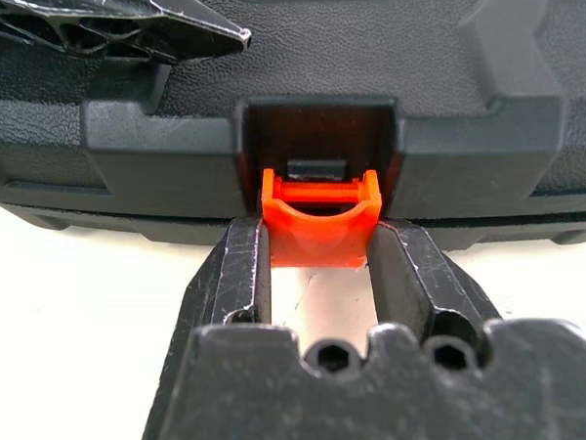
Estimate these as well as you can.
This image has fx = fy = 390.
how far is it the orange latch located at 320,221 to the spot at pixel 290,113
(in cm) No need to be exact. The Euclidean distance from the orange latch located at 320,221 to the spot at pixel 290,113 measures 3 cm.
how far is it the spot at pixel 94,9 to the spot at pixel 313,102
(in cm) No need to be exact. The distance of the spot at pixel 94,9 from the spot at pixel 313,102 is about 5 cm.
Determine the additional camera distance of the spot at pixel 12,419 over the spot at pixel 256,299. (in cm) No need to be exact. Subtracting the depth of the spot at pixel 256,299 from that of the spot at pixel 12,419 gives 5 cm.
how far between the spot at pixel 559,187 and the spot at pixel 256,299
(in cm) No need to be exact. The segment joining the spot at pixel 559,187 and the spot at pixel 256,299 has a length of 8 cm.
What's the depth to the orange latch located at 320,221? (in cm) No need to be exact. The estimated depth of the orange latch located at 320,221 from the camera is 9 cm.
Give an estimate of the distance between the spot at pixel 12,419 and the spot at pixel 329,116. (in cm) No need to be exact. The distance separating the spot at pixel 12,419 and the spot at pixel 329,116 is roughly 13 cm.
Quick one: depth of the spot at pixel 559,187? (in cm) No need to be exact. The distance between the lens and the spot at pixel 559,187 is 10 cm.
